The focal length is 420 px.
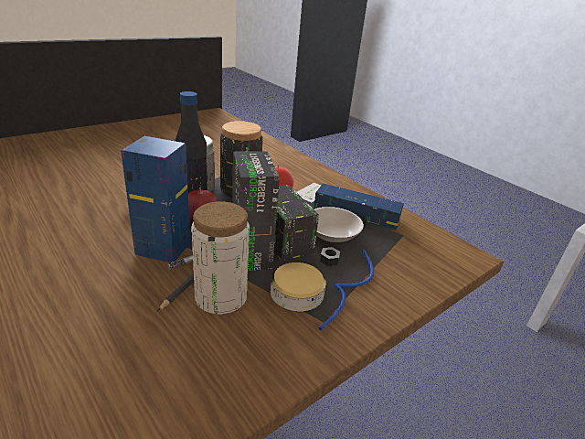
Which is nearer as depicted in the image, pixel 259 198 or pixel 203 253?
pixel 203 253

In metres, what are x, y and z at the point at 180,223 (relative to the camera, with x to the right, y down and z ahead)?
(-0.188, 0.007, 0.707)

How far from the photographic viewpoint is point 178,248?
28.32 inches

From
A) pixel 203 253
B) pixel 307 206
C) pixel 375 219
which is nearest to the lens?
pixel 203 253

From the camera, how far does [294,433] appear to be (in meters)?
1.338

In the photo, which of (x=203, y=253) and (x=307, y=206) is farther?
(x=307, y=206)

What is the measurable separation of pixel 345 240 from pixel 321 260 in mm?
73

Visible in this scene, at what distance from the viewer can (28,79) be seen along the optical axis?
1.071 m

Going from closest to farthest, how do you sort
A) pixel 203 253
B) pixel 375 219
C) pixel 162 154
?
pixel 203 253, pixel 162 154, pixel 375 219

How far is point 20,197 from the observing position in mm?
853

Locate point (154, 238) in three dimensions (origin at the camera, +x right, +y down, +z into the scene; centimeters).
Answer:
(-22.6, 3.1, 69.3)

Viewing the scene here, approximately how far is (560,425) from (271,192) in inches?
57.01

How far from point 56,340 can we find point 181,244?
24.0cm

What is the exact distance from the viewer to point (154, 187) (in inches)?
25.24

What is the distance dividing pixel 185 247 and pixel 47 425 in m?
0.345

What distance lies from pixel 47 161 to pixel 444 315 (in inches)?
63.85

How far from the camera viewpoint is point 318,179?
3.411ft

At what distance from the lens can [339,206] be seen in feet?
2.907

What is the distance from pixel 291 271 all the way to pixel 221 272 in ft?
0.432

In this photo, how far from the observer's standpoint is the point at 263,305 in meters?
0.646

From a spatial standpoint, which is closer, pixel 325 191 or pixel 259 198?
pixel 259 198

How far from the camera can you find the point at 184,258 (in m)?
0.704

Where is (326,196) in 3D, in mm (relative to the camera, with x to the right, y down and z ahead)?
(72, -49, 886)
